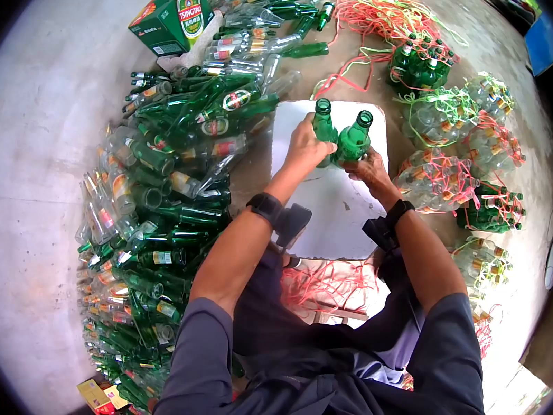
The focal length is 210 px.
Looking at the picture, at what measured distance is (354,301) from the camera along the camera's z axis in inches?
28.97

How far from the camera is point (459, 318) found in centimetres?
16.1

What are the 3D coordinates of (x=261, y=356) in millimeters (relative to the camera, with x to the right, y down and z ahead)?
(-35, 326, 382)

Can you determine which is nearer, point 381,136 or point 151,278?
point 381,136

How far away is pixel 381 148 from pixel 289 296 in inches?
23.84

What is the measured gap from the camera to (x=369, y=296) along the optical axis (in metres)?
0.72

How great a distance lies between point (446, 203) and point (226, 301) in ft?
2.28

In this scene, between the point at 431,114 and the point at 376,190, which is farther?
the point at 431,114

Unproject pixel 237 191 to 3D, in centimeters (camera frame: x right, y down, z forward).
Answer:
(-15.6, -6.3, 84.0)

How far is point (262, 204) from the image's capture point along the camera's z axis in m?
0.31

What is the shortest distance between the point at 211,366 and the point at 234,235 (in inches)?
6.88

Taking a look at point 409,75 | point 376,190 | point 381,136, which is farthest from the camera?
point 409,75

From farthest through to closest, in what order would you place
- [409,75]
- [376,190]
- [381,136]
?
[409,75]
[381,136]
[376,190]

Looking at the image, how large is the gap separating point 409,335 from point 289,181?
1.197ft

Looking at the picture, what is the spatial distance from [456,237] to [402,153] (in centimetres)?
43.9

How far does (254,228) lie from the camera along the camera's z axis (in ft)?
0.99

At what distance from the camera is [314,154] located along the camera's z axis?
34.6 cm

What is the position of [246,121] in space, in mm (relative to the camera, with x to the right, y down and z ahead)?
(-119, -332, 773)

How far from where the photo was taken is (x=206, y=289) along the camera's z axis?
257mm

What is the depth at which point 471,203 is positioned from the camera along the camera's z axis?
22.04 inches

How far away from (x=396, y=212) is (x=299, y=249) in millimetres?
294

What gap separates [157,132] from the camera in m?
0.65
